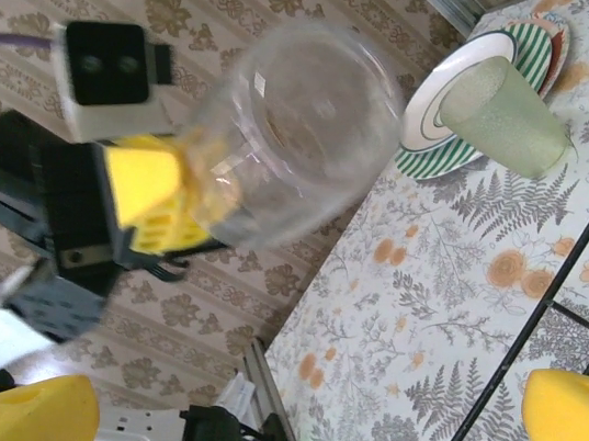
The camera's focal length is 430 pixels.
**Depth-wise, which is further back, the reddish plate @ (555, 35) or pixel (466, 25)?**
Pixel (466, 25)

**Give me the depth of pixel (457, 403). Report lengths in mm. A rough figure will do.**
379 millimetres

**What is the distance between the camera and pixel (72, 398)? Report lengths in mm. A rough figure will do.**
86 millimetres

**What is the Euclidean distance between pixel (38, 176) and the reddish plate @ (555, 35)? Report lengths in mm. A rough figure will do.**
571 millimetres

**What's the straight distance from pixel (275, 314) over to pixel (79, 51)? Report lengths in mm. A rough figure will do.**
681 millimetres

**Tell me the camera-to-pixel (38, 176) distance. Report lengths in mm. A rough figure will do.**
211 millimetres

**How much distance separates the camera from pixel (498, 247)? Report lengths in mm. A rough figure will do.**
434 millimetres

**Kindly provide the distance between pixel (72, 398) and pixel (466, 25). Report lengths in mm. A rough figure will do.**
891 millimetres

